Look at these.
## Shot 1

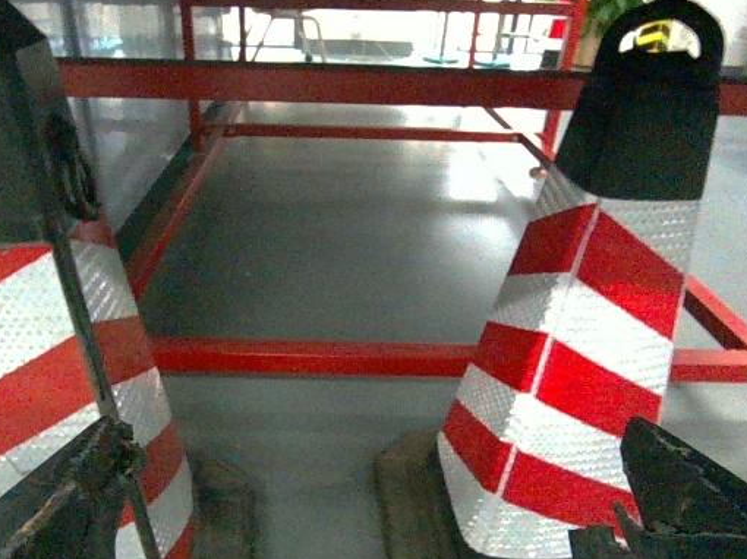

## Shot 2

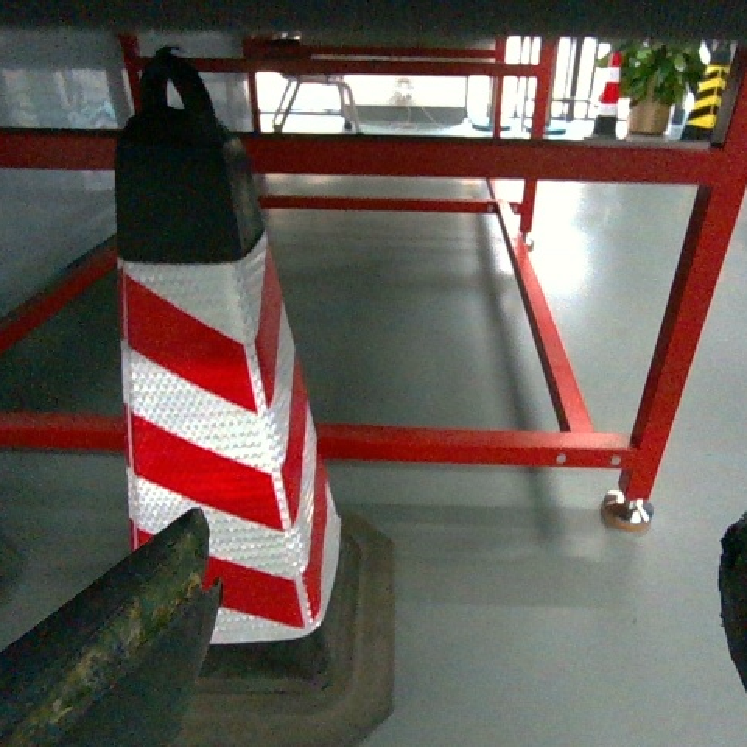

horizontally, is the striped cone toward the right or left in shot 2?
left
